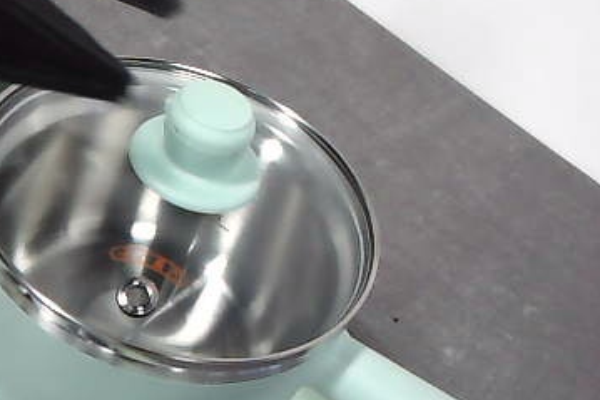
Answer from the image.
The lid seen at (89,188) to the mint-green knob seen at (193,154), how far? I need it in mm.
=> 60 mm
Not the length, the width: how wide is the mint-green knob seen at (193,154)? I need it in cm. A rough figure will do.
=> 4 cm
